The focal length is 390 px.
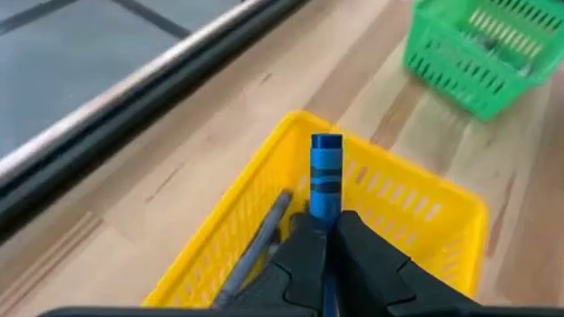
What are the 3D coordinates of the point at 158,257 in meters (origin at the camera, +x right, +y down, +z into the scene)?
(-0.065, 0.053, 0.206)

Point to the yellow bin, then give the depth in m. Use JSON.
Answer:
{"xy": [432, 213], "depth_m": 0.203}

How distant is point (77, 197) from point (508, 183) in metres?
0.290

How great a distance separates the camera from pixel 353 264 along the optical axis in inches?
2.96

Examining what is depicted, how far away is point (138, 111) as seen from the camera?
0.801 ft

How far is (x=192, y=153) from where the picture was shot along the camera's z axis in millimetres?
250

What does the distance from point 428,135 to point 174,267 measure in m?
0.223

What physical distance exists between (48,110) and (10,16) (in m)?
0.557

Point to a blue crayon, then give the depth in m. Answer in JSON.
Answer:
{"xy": [325, 181], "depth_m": 0.098}

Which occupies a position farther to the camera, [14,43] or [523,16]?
[14,43]

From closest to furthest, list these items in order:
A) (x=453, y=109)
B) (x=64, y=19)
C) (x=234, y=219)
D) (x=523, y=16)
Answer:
(x=234, y=219) → (x=453, y=109) → (x=523, y=16) → (x=64, y=19)

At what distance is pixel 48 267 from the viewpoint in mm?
194

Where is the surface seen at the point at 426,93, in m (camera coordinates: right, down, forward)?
(0.124, -0.055, 0.329)

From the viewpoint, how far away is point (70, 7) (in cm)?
166.1

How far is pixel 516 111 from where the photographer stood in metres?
0.336

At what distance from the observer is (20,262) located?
0.632 ft

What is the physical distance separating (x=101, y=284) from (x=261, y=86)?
0.175 metres

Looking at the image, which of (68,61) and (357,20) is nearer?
(357,20)

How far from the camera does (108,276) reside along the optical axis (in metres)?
0.195
